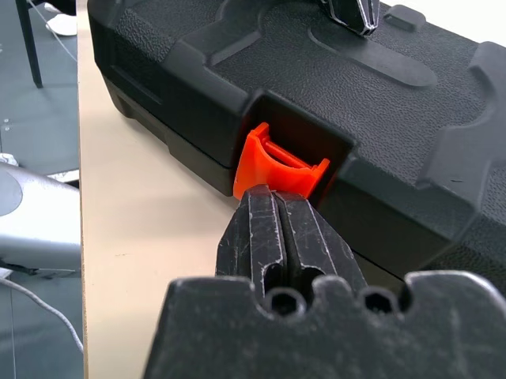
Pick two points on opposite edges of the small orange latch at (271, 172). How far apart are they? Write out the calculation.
True size ≈ 2.9 cm
Endpoints: (240, 154), (310, 195)
Apparent size = √((310 − 240)² + (195 − 154)²) = 81 px
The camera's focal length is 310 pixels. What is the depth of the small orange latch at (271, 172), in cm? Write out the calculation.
Depth = focal length × true size ÷ apparent size = 310 × 2.9 ÷ 81 = 11.1 cm
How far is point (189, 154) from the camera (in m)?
0.144
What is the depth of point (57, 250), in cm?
31.2
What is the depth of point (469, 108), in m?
0.123
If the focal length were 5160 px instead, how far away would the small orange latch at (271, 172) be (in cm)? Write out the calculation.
Depth = focal length × true size ÷ apparent size = 5160 × 2.9 ÷ 81 = 184.7 cm
